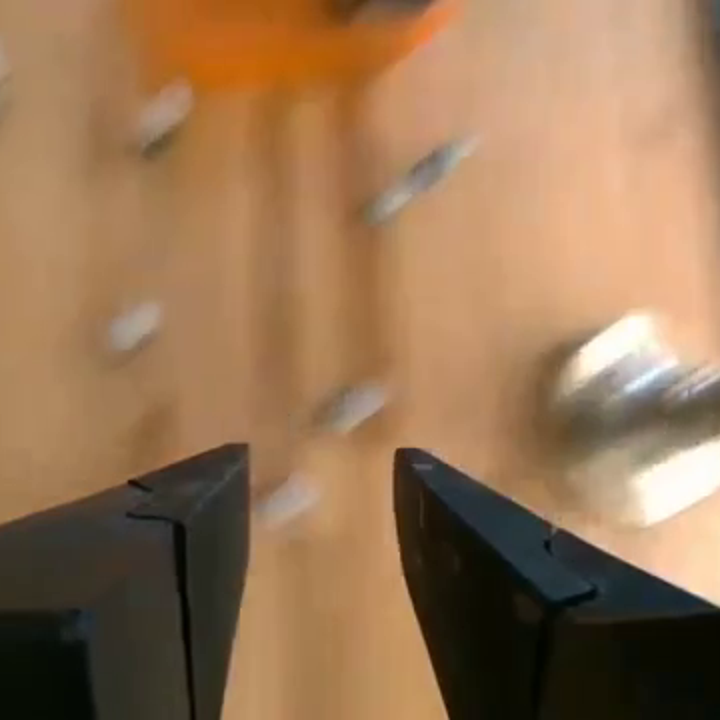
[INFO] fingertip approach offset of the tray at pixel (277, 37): 323 millimetres
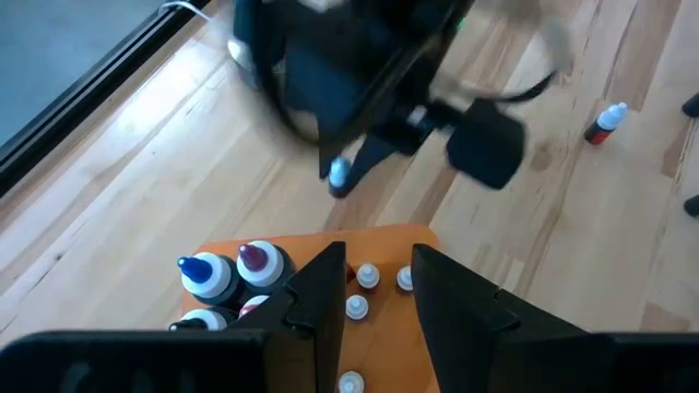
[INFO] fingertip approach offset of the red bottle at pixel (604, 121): 248 millimetres
